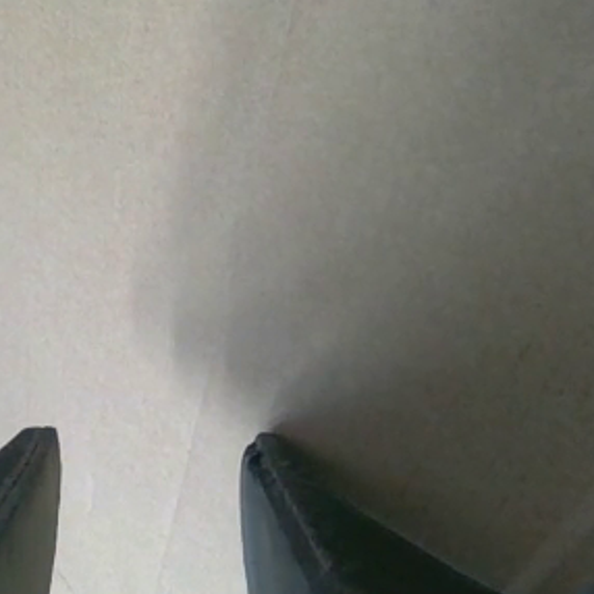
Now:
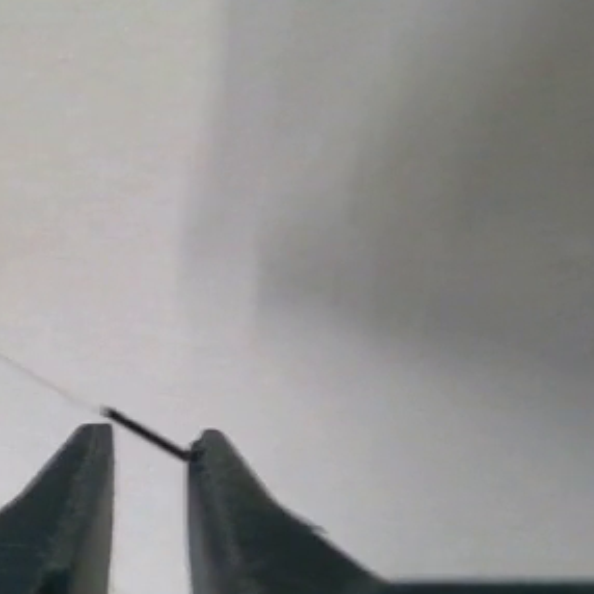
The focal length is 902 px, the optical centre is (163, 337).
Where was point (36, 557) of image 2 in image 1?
on the gripper
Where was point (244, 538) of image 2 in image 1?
on the gripper
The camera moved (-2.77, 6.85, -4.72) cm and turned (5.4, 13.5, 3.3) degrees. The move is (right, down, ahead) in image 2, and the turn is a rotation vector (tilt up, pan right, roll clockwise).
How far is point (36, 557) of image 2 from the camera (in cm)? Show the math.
Same point in image 1: it moves with the camera, so can't triangulate
Estimated depth ≈ 8.9 cm
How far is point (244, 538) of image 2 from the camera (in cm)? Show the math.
Same point in image 1: it moves with the camera, so can't triangulate
Estimated depth ≈ 9.4 cm
